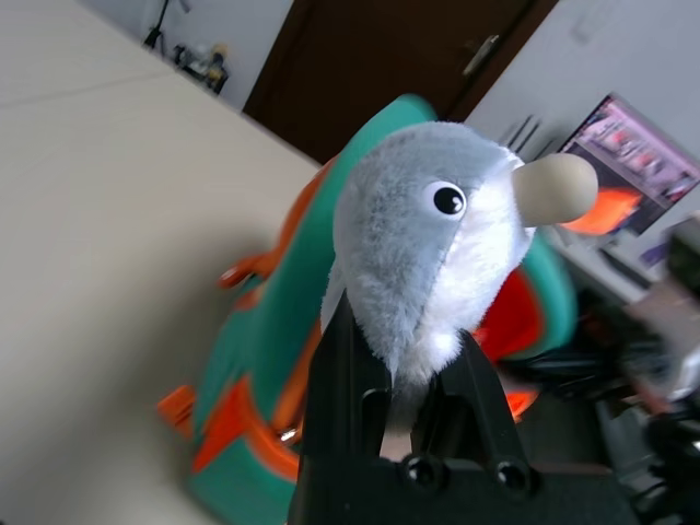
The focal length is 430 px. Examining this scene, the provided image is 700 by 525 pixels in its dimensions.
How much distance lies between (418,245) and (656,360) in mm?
250

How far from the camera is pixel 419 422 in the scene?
0.096 metres

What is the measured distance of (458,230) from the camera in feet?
0.310

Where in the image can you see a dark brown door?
(371,67)

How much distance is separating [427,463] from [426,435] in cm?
3.3

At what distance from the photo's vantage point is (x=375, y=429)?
0.290 ft

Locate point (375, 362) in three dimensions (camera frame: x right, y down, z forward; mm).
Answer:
(5, 20, 90)

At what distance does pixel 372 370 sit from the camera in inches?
3.48

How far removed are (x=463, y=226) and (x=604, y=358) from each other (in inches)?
9.27

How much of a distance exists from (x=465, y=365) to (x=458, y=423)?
0.040ft

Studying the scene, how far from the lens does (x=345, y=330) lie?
0.097 meters

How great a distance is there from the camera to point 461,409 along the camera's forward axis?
89 mm

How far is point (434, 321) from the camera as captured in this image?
3.74 inches

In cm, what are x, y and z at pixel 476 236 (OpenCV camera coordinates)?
(2.8, -0.6, 9.6)

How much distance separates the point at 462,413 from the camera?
8.8 cm
